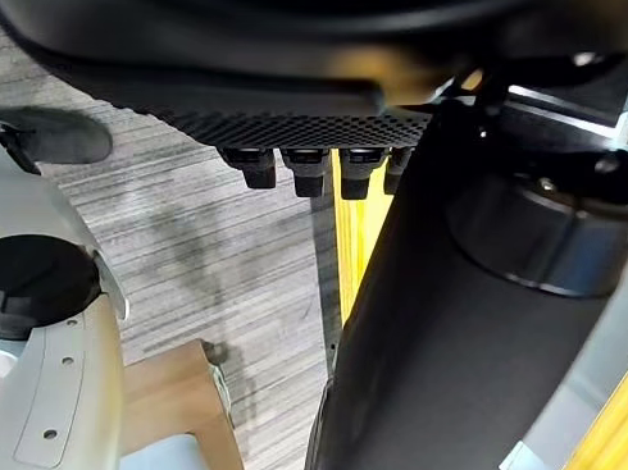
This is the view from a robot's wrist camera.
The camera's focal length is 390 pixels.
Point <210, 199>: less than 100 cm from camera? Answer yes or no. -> yes
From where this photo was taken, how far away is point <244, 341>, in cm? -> 85.6 cm
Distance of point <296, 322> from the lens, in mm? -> 899 mm
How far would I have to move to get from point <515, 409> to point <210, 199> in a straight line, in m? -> 0.646 m
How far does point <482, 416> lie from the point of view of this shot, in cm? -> 6.4 cm
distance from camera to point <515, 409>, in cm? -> 6.3 cm
